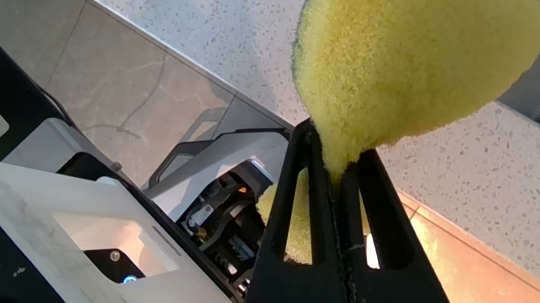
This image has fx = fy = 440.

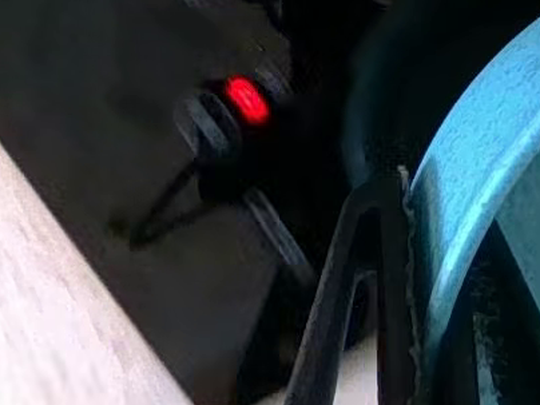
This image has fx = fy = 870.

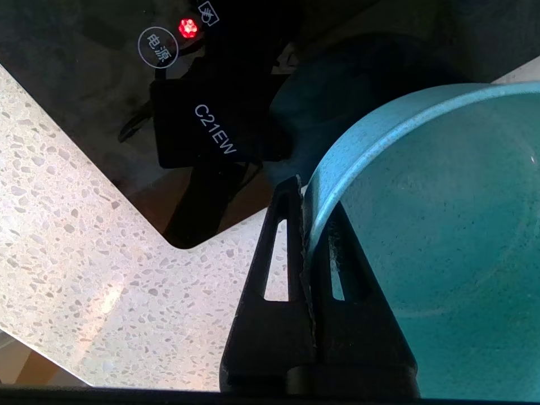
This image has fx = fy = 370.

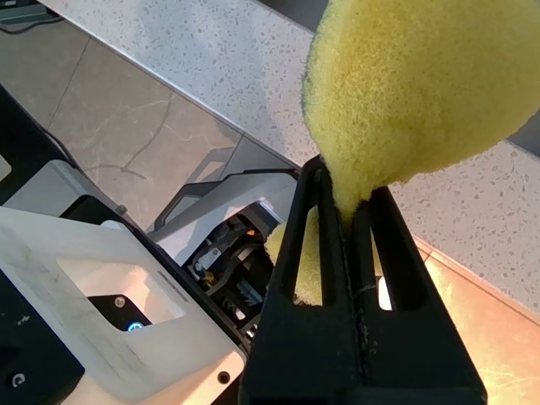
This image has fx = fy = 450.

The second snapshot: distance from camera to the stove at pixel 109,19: 8.0 inches
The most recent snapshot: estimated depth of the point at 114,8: 16.8 inches
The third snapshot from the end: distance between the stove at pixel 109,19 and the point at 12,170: 1.8 inches
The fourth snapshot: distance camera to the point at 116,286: 15.7 inches
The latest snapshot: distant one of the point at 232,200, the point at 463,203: the point at 232,200
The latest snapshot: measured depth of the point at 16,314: 8.3 inches
